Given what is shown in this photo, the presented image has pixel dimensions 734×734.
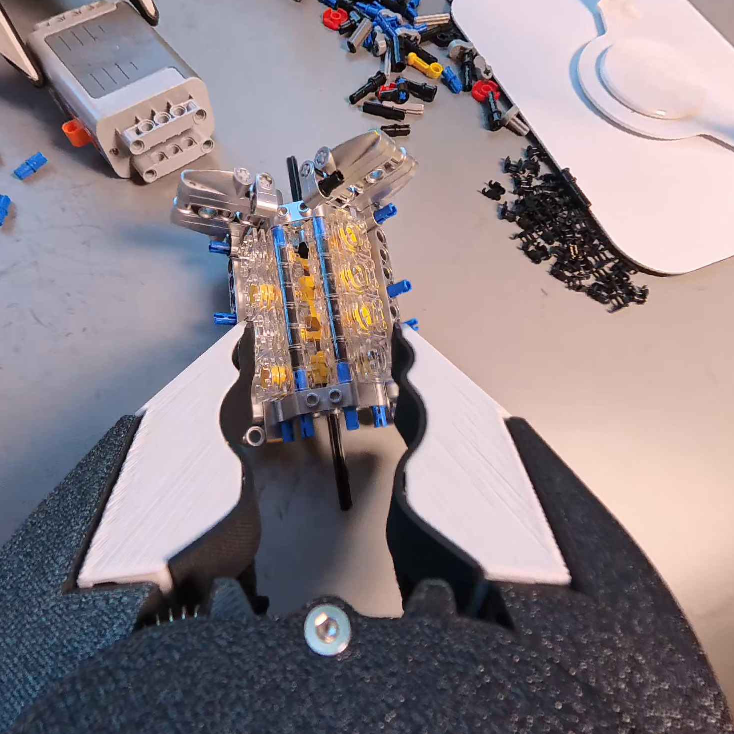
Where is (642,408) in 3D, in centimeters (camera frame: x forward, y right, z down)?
(19.2, 11.9, 1.9)

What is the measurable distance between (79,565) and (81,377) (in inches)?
4.89

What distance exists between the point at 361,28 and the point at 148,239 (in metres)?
0.177

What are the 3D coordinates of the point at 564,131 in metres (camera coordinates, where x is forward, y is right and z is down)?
(0.240, 0.108, -0.131)

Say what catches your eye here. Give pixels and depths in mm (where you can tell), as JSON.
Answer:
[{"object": "clear-and-silver brick engine", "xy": [310, 286]}, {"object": "grey table", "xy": [3, 359], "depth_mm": 152}]

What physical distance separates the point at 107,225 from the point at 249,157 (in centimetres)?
7.8

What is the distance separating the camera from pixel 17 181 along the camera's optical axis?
179 mm

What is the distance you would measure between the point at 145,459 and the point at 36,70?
209 millimetres

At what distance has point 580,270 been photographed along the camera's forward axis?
0.688 ft

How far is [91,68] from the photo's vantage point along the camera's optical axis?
16.8 cm

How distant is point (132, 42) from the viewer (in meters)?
0.177

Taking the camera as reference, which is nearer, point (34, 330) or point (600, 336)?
point (34, 330)

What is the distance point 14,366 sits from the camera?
15.1 cm

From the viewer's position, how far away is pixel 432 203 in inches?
8.40

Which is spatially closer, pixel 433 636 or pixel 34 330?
pixel 433 636

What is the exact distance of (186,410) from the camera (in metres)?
0.091

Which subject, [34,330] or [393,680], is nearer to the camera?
[393,680]

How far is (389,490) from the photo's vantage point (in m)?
0.161
